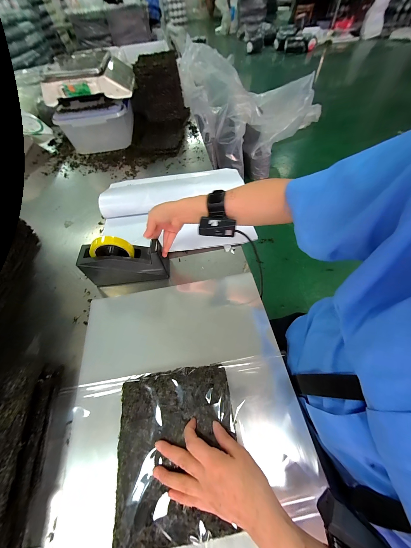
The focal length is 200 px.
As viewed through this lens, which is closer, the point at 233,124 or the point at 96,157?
the point at 96,157

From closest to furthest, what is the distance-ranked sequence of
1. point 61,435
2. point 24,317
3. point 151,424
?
point 151,424, point 61,435, point 24,317

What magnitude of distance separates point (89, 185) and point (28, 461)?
32.70 inches

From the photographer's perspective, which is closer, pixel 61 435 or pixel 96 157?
pixel 61 435

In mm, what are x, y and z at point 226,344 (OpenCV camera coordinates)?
(52, 174, 484)

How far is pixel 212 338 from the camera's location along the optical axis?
480 millimetres

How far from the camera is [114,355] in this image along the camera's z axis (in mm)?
433

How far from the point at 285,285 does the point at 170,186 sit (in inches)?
34.68

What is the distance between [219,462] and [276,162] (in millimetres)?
2101

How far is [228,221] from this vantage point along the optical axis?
36.2 cm

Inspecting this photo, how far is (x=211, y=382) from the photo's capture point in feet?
1.113

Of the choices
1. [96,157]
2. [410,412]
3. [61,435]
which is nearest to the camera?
[410,412]

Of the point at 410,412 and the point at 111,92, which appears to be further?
the point at 111,92

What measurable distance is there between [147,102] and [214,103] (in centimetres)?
59.2

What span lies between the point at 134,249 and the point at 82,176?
588 mm

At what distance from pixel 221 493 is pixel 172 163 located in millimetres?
960

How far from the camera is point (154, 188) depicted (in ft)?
2.165

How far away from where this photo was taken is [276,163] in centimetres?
180.0

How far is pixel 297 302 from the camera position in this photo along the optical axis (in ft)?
3.662

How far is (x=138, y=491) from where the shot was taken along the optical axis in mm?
276

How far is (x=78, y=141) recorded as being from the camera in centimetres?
86.9

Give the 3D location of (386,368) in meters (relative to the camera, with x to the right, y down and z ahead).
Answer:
(0.176, 0.092, 0.190)

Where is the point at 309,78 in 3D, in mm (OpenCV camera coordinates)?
(678, -1271, 1272)
